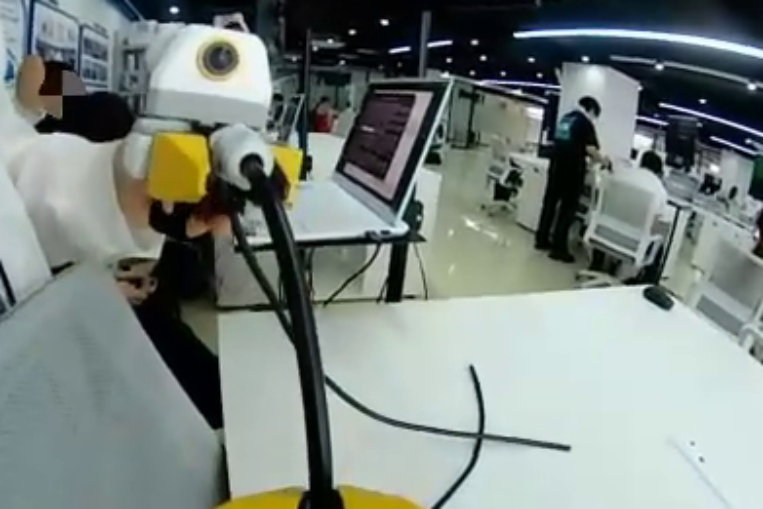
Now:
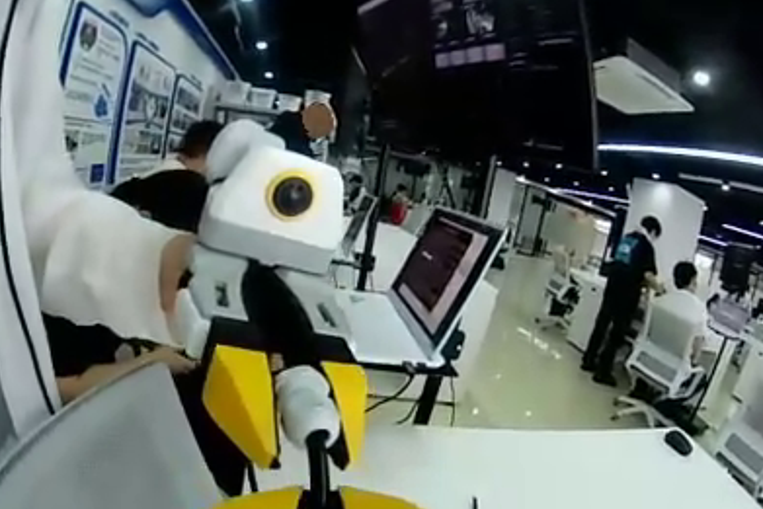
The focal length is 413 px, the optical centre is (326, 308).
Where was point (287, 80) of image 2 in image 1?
[194, 11]
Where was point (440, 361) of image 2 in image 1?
[403, 228]
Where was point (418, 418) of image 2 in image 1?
[389, 297]
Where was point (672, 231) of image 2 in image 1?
[610, 111]
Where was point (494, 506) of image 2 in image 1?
[493, 372]
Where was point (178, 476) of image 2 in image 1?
[140, 391]
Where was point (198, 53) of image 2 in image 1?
[98, 1]
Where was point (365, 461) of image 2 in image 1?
[345, 346]
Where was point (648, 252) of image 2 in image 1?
[589, 129]
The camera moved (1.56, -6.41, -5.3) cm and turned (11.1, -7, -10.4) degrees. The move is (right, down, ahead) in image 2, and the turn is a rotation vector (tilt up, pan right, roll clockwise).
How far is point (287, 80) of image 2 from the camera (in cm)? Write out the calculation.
In image 1: (194, 11)
Lens distortion: too large to triangulate
Depth by eye ≈ 444.6 cm
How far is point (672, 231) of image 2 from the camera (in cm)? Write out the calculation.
In image 1: (610, 111)
Lens distortion: too large to triangulate
Depth by eye ≈ 432.9 cm
